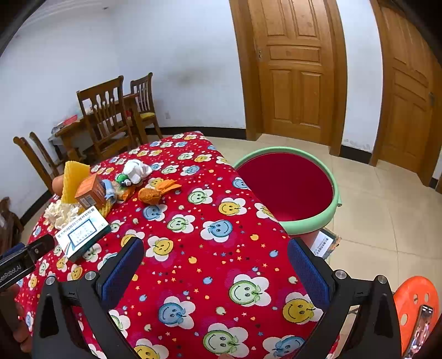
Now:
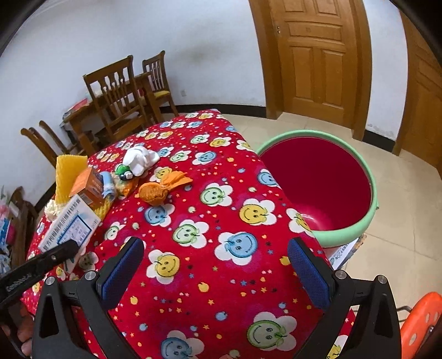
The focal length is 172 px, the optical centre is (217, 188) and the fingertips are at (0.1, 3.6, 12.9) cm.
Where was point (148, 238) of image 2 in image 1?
[146, 229]
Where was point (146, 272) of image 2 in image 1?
[146, 254]
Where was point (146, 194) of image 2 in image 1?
[146, 195]
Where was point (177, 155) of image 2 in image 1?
[167, 169]
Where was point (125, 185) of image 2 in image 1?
[124, 190]
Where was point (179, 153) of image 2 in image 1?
[169, 167]
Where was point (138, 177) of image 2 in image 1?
[135, 185]
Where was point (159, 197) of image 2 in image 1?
[156, 196]
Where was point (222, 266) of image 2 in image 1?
[207, 244]
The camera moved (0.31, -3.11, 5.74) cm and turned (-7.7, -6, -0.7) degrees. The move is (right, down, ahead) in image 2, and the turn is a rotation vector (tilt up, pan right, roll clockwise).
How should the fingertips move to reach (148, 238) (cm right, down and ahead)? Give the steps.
Same point in image 1: (146, 229)
Lens distortion: small
With the camera's turn undone = (146, 229) rotated by (7.7, 6, 0.7) degrees = (167, 203)
Disparity in y = 203 - 238 = -35 px
Pixels from centre = 203 - 188 = 15 px
Depth = (focal length × move down - pixels from centre × move ahead) / disparity = (172 × (-3.11) - 15 × 5.74) / (-35) = (-534.92 - 86.1) / (-35) = -621.02 / (-35) = 17.7 cm
Right of the camera ≈ -7.7 cm
Down from the camera ≈ 5.6 cm
From the fingertips = (right, down, depth) - fingertips = (-7.7, 5.6, 17.7) - (0.1, 3.6, 12.9) = (-7.8, 2.0, 4.8) cm
Between the fingers? no
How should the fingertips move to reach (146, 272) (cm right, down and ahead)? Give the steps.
Same point in image 1: (146, 254)
Lens distortion: too large to triangulate
Estimated depth ≈ 14.7 cm
Right of the camera ≈ -7.1 cm
Down from the camera ≈ 8.5 cm
From the fingertips = (right, down, depth) - fingertips = (-7.1, 8.5, 14.7) - (0.1, 3.6, 12.9) = (-7.2, 4.9, 1.8) cm
Between the fingers? no
